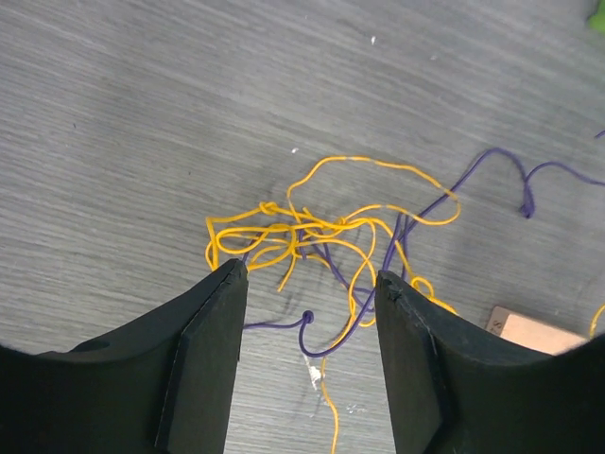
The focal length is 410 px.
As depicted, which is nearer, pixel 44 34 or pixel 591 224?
pixel 44 34

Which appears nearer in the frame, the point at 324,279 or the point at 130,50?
the point at 130,50

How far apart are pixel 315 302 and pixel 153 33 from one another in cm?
15.9

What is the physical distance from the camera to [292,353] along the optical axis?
23.1 cm

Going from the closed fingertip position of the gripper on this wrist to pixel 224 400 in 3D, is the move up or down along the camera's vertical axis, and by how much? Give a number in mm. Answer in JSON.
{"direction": "down", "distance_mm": 30}

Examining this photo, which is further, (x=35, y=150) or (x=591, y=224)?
(x=591, y=224)

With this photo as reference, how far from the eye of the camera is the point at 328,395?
9.40 inches

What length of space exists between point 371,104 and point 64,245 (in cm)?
17.2

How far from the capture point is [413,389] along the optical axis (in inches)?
3.50

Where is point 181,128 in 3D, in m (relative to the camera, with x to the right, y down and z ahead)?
(-0.060, -0.049, 0.205)

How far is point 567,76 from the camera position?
242 mm

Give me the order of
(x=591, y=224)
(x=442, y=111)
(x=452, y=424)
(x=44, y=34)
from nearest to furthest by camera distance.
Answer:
(x=452, y=424), (x=44, y=34), (x=442, y=111), (x=591, y=224)

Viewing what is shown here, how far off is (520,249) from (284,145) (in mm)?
162

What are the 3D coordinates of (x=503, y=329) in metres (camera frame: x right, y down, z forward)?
(0.121, 0.062, 0.241)

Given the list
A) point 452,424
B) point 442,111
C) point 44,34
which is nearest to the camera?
point 452,424

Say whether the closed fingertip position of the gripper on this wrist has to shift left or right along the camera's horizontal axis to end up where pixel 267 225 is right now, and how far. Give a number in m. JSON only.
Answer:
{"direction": "left", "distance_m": 0.021}

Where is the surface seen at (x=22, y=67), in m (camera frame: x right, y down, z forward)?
(-0.127, -0.072, 0.188)

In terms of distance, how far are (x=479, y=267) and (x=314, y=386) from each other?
123 mm

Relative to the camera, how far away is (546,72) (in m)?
0.239

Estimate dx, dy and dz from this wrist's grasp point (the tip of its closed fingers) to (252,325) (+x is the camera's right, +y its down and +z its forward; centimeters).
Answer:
(-2.9, 3.5, 7.4)

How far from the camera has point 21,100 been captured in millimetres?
190

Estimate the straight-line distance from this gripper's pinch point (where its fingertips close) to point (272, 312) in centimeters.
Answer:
8.4

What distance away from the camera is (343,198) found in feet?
0.738

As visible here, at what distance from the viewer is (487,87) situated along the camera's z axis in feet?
0.765

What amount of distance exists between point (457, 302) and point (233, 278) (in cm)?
16.9

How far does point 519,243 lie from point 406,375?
0.193 metres

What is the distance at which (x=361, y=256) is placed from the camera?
231 millimetres
